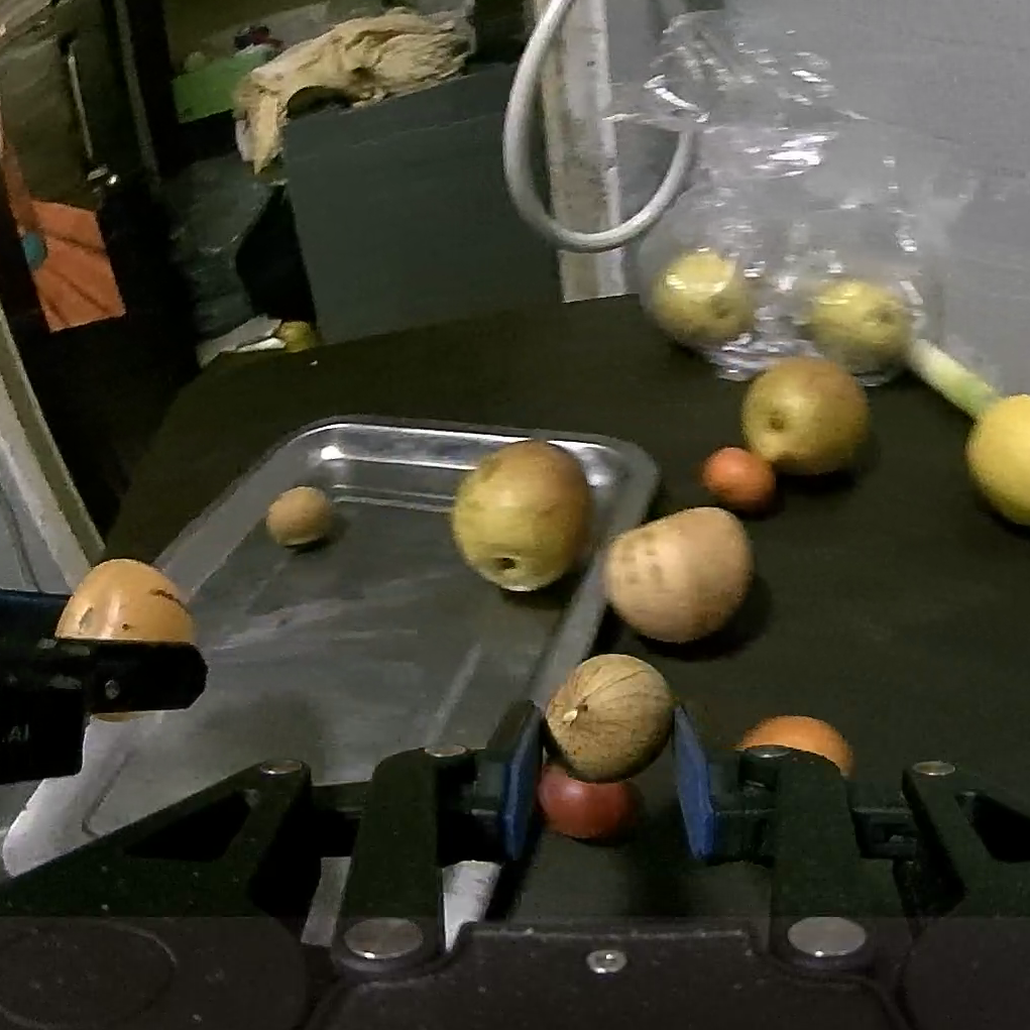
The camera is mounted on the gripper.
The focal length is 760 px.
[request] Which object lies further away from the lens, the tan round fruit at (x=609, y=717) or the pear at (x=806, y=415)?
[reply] The pear
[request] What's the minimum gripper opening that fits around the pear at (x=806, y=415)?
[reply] Approximately 5.8 cm
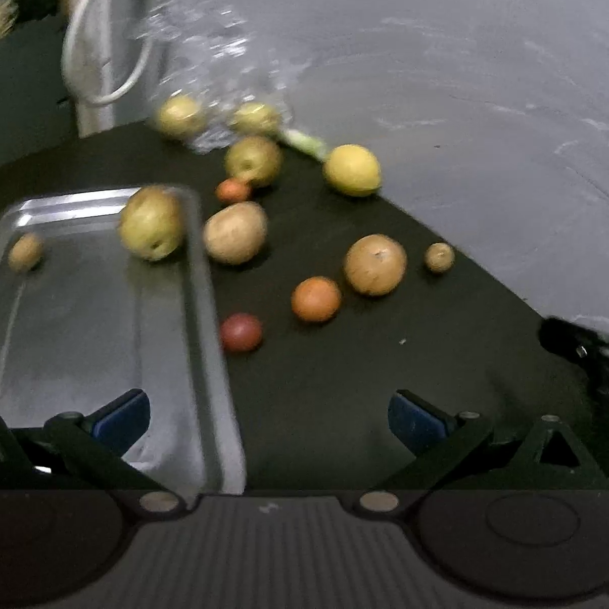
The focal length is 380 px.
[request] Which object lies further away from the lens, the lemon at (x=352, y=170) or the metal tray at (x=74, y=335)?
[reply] The lemon
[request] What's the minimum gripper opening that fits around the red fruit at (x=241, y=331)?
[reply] Approximately 2.7 cm
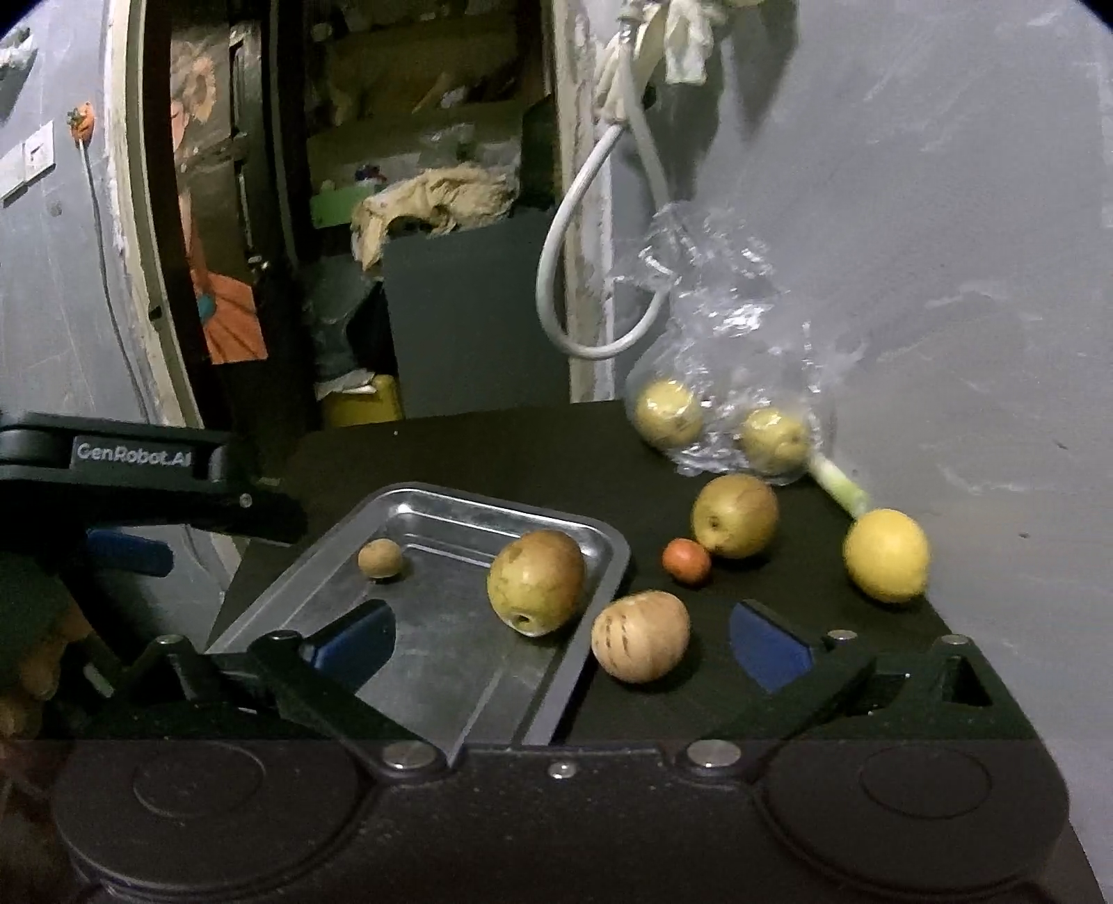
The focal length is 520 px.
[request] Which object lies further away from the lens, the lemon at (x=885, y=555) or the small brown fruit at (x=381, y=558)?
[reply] The small brown fruit
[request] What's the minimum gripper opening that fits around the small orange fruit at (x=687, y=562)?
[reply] Approximately 3.3 cm
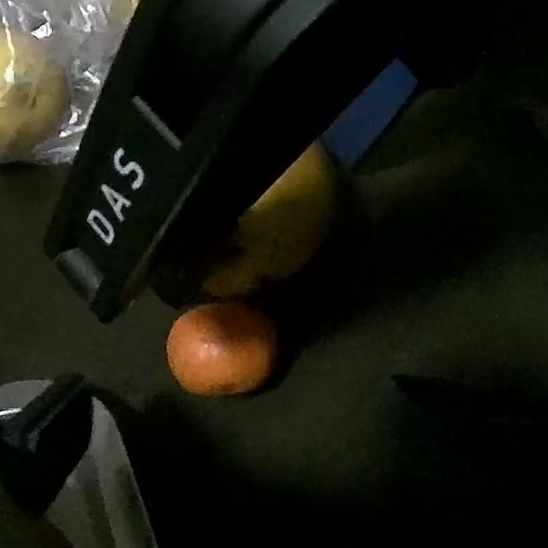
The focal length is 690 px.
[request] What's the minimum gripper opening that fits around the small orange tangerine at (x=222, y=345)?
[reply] Approximately 2.9 cm
